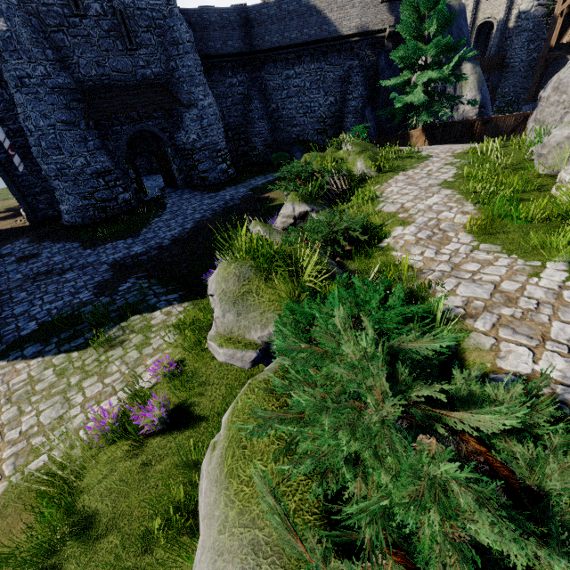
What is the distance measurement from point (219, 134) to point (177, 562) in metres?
23.2

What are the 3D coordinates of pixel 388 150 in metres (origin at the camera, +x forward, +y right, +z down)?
(12.34, 4.49, -5.84)

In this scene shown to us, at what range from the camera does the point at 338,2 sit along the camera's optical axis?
1939 centimetres

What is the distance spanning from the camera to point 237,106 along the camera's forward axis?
24.0 meters

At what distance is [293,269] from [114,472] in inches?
167

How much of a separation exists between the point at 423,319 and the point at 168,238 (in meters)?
12.8

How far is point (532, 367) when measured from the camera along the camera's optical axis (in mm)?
2844

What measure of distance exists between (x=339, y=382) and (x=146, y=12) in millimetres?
23507

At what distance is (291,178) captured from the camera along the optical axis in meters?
10.7

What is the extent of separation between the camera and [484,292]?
3.98 metres

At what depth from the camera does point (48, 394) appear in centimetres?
635

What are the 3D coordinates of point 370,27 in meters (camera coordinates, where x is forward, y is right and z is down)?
(19.72, 5.95, -17.84)

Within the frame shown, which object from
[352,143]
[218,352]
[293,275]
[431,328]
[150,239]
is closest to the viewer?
[431,328]

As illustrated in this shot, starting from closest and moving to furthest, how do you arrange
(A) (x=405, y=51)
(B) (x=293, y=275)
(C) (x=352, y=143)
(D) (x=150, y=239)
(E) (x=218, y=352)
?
(E) (x=218, y=352) → (B) (x=293, y=275) → (C) (x=352, y=143) → (D) (x=150, y=239) → (A) (x=405, y=51)

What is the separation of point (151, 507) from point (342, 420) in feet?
11.2

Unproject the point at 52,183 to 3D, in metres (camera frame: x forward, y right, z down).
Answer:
(16.53, -13.51, -5.92)

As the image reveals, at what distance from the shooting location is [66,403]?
240 inches

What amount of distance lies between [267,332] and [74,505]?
3.70 metres

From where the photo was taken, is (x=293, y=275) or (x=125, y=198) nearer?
(x=293, y=275)

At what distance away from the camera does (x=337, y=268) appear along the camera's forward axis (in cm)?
515

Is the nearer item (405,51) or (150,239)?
(150,239)

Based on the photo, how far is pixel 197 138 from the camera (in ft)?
65.9

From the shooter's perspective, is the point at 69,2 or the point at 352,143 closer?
the point at 352,143
